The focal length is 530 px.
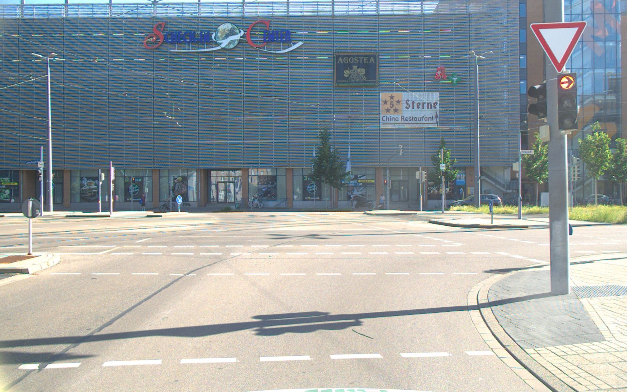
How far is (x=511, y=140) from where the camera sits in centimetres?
6822

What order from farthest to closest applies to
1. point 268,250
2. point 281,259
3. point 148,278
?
point 268,250, point 281,259, point 148,278

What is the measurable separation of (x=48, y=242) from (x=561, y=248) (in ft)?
49.1

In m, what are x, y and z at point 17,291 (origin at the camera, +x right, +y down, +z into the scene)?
(-4.56, 1.42, 7.97)

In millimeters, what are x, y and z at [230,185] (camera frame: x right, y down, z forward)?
(-10947, -930, 65352)

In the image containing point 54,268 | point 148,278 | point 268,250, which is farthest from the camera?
point 268,250

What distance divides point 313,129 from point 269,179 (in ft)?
25.4

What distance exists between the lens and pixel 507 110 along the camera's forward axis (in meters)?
62.4

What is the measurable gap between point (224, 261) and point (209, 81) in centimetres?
5424

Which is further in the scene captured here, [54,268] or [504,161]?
[504,161]

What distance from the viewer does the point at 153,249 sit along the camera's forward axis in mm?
13782

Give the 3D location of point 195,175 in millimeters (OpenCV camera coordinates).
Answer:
(-14852, -1976, 63436)

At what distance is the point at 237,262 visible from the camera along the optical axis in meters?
11.4

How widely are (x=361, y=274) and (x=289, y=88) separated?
54.4 meters

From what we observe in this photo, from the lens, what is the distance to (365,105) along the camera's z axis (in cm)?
6252

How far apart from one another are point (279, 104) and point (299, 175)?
8.43 metres

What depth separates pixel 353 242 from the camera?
51.2 ft

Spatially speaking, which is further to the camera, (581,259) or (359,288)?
(581,259)

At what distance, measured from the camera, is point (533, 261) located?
40.2 ft

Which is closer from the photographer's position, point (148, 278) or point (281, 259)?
point (148, 278)

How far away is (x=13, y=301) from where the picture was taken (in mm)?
7244

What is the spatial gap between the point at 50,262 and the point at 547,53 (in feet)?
31.7

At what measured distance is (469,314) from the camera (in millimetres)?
6941
